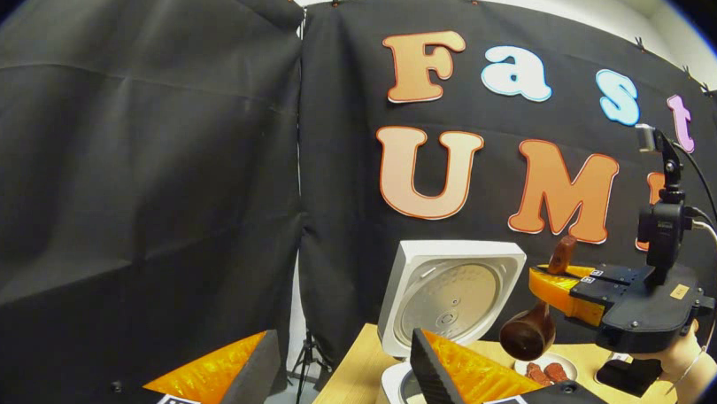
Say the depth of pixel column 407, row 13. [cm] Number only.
80.4
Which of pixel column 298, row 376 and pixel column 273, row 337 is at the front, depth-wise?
pixel column 273, row 337
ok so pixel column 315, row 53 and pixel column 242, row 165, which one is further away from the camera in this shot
pixel column 315, row 53
